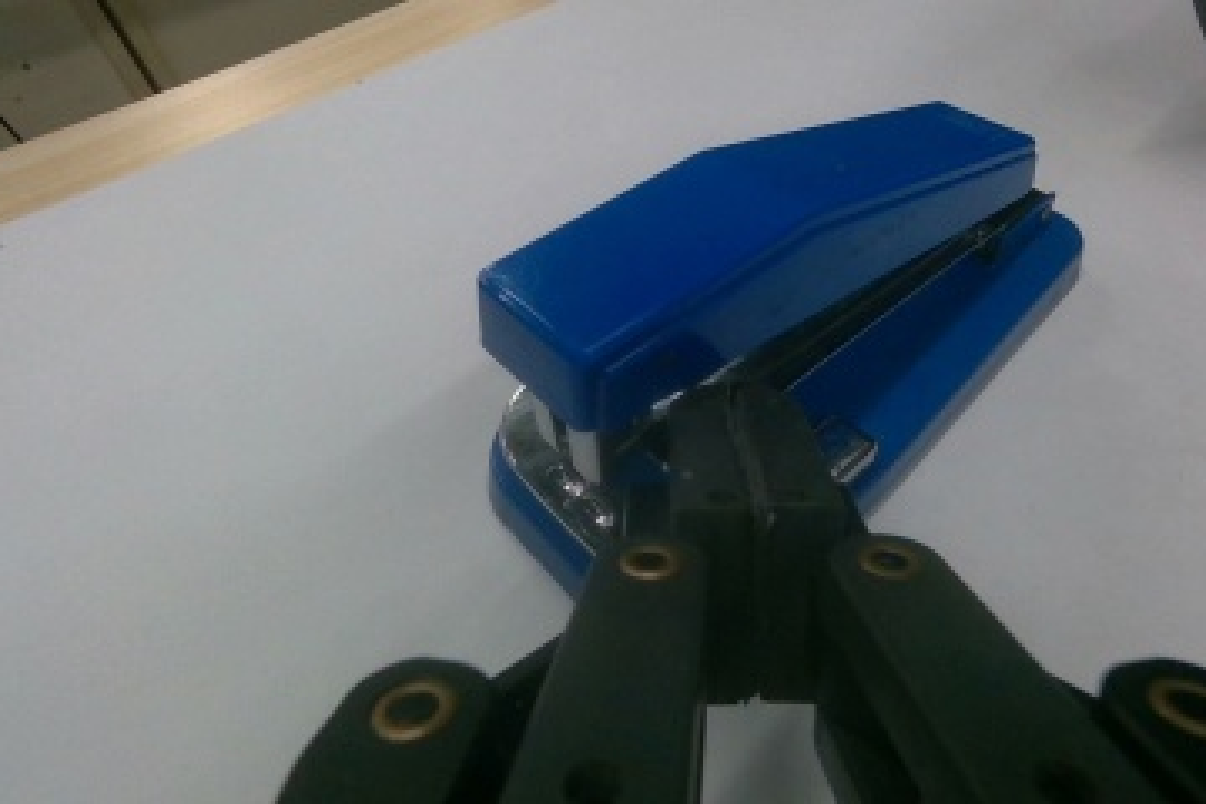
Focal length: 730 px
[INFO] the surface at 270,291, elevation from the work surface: 0mm
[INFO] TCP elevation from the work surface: 21mm
